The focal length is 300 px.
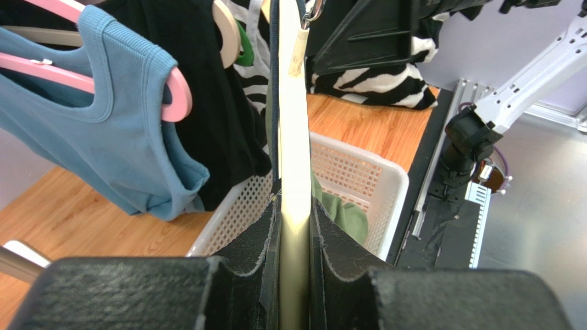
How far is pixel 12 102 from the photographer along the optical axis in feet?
1.200

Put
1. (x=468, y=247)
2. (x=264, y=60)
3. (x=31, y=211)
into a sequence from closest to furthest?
(x=264, y=60) → (x=468, y=247) → (x=31, y=211)

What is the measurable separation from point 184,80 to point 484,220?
0.599m

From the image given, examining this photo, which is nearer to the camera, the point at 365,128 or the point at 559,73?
the point at 559,73

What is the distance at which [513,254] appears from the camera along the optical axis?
0.543 meters

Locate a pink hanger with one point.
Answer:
(76,80)

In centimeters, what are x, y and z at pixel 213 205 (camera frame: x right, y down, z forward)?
(-16.4, 7.3, 57.7)

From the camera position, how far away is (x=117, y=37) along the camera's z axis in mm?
216

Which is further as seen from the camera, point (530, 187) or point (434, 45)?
point (434, 45)

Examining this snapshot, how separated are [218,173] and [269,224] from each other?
0.458 metres

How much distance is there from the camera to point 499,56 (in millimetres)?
743

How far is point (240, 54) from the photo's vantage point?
1.035 feet

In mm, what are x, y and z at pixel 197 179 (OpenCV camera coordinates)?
(-129, 15, 382)

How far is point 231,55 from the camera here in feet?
0.936

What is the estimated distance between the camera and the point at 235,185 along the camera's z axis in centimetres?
50.3

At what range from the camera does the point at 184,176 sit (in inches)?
14.73

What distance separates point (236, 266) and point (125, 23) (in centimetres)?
35.0

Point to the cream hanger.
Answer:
(295,137)

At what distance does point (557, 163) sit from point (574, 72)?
299 millimetres
